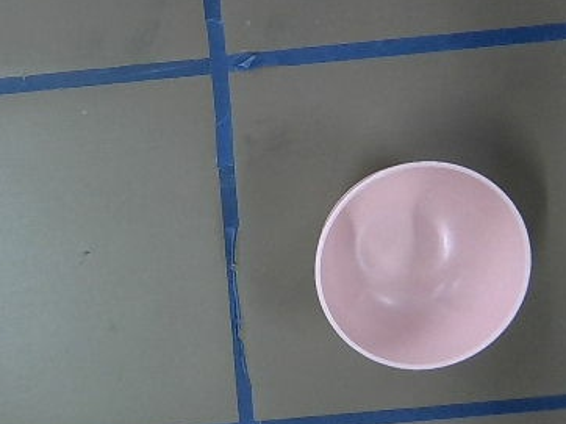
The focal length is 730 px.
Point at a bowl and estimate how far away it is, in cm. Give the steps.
Position in the image: (424, 244)
Edges: (423, 161), (423, 368)
Span in the image = 368 - 161 = 207 px
Real span: about 11.8 cm
Depth = focal length * real span / span in the image = 730 * 11.8 / 207 = 41.6 cm
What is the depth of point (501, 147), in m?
0.448
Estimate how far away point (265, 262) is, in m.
0.462
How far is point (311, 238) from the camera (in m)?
0.460
